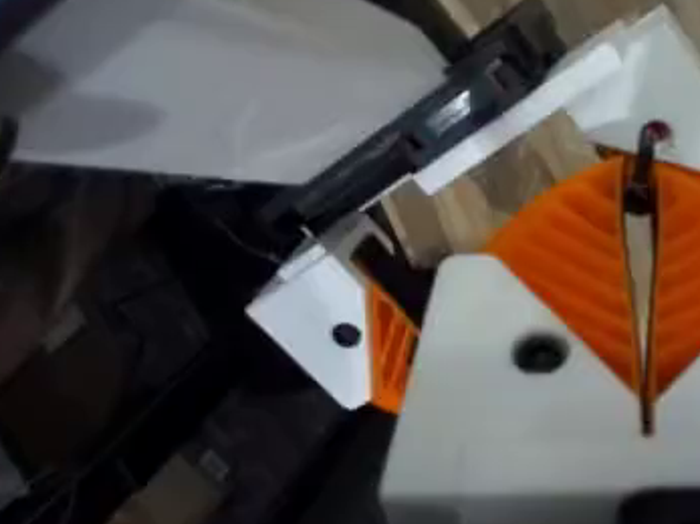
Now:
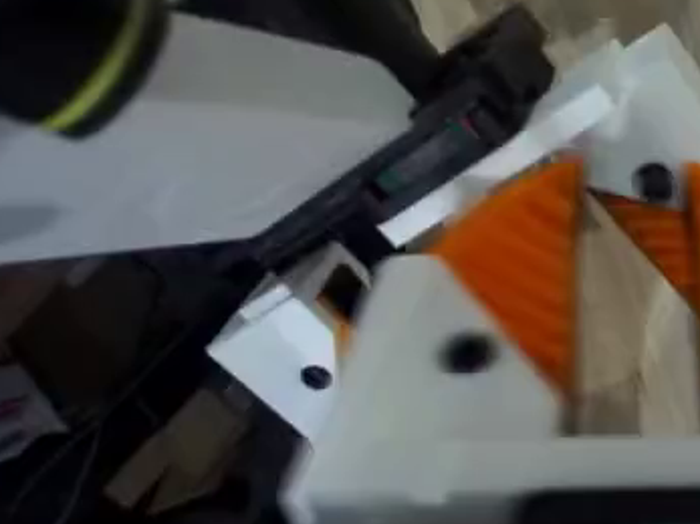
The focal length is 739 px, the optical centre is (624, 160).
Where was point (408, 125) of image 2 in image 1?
[443, 80]
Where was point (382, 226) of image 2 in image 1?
[418, 174]
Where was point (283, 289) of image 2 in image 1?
[319, 248]
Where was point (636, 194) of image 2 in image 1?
[643, 147]
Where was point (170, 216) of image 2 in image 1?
[246, 142]
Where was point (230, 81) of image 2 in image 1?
[314, 11]
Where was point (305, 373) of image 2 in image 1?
[336, 332]
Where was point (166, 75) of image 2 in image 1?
out of view
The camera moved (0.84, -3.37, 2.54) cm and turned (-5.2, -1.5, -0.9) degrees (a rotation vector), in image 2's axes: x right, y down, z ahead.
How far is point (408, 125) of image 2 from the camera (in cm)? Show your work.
Same point in image 1: (443, 80)
Lens distortion: small
With the camera's turn undone = (443, 80) rotated by (5.2, 1.5, 0.9) degrees = (463, 9)
Parallax in y = 9 - 125 = -116 px
Pixels from centre = 9 - 160 = -151 px
Depth = (focal length * move down - pixels from centre * move ahead) / parallax = (739 * (-3.37) - (-151) * 2.54) / (-116) = (-2490.43 - (-383.54)) / (-116) = -2106.89 / (-116) = 18.2 cm
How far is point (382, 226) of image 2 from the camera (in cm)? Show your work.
Same point in image 1: (418, 174)
Lens distortion: small
With the camera's turn undone = (418, 174) rotated by (5.2, 1.5, 0.9) degrees = (439, 104)
Parallax in y = 104 - 226 = -122 px
Pixels from centre = 104 - 160 = -56 px
Depth = (focal length * move down - pixels from centre * move ahead) / parallax = (739 * (-3.37) - (-56) * 2.54) / (-122) = (-2490.43 - (-142.24)) / (-122) = -2348.19 / (-122) = 19.2 cm
